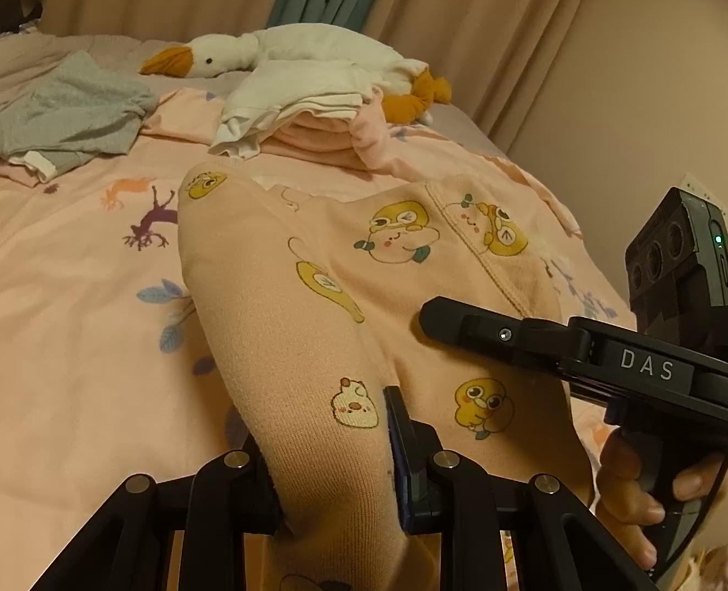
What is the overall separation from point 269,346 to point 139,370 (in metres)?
0.159

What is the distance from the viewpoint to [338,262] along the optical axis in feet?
0.522

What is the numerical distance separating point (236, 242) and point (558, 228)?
2.742ft

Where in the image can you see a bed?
[47, 319]

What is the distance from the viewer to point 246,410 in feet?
0.258

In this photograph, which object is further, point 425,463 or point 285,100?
point 285,100

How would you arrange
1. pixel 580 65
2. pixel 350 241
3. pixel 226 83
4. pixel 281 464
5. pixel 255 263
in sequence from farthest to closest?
pixel 580 65
pixel 226 83
pixel 350 241
pixel 255 263
pixel 281 464

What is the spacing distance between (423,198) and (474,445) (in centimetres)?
12.8

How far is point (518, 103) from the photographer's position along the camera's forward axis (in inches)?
48.71

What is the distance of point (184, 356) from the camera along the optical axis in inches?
7.97

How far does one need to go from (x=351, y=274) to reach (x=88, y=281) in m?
0.227

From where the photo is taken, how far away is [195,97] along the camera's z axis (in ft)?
1.447

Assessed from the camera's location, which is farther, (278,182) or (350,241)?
(278,182)

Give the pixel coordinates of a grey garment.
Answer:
(72, 111)

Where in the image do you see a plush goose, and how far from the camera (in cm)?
(259, 50), 70.1 cm

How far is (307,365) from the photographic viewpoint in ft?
0.271

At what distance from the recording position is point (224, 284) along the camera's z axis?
0.099m

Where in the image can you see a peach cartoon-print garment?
(347, 286)

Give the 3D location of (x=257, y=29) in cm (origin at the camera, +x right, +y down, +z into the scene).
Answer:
(-38.0, -99.7, 89.8)

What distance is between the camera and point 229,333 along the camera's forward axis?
0.291 feet

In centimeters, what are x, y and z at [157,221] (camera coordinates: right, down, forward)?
(-21.1, -7.9, 29.0)
